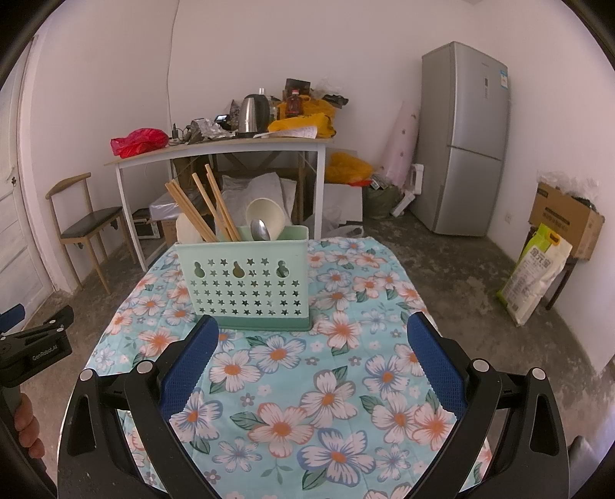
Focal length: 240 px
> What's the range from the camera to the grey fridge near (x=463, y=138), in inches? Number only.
52.5
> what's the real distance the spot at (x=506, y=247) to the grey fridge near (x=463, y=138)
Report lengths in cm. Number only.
100.3
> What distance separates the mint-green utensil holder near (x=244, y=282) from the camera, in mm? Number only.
301
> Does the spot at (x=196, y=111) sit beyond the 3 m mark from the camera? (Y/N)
N
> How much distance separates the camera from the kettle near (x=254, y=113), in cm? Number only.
91.3
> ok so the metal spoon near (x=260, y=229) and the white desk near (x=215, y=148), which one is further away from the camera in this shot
white desk
